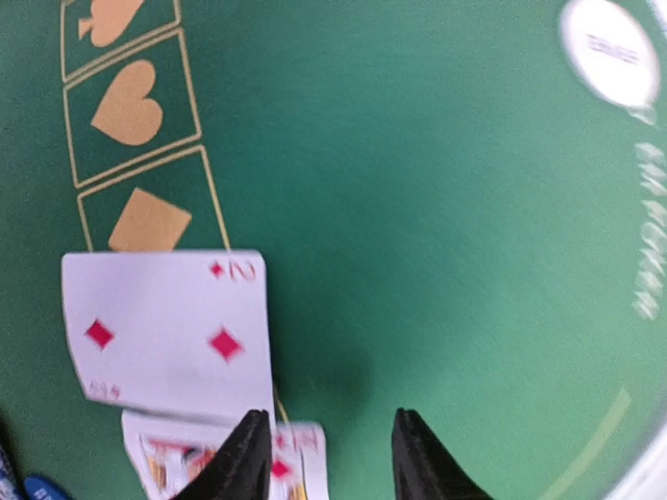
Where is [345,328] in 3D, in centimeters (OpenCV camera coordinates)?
(0.5, 2.6, 11.0)

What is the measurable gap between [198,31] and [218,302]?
0.092 metres

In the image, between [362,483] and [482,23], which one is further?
[362,483]

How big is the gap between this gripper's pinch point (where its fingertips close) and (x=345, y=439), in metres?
0.028

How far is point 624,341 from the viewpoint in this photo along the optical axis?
108 millimetres

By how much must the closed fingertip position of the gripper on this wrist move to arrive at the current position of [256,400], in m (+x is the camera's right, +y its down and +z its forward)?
(-0.026, 0.002, 0.020)

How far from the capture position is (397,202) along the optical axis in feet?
0.346

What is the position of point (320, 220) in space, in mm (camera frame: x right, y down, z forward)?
(-3, -8, 107)

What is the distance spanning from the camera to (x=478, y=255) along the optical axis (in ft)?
0.349

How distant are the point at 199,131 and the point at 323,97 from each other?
4.1 centimetres

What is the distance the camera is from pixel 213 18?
0.100m

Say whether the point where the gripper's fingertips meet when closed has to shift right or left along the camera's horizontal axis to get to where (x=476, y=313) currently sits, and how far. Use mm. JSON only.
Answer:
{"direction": "right", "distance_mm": 48}

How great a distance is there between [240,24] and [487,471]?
192mm

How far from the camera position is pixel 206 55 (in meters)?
0.101

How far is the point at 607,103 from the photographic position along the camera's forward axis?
0.098 metres

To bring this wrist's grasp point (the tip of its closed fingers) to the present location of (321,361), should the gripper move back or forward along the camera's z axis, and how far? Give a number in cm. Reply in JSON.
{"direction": "forward", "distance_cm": 1.8}

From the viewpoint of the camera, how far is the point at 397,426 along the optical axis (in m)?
0.087

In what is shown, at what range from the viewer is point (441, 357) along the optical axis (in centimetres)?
11.1

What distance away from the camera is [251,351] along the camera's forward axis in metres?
0.112

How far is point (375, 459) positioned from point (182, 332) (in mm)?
84

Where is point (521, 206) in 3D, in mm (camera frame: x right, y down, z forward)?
(62, -13, 104)

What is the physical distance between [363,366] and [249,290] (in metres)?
0.044

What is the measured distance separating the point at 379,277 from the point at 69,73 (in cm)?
14.2
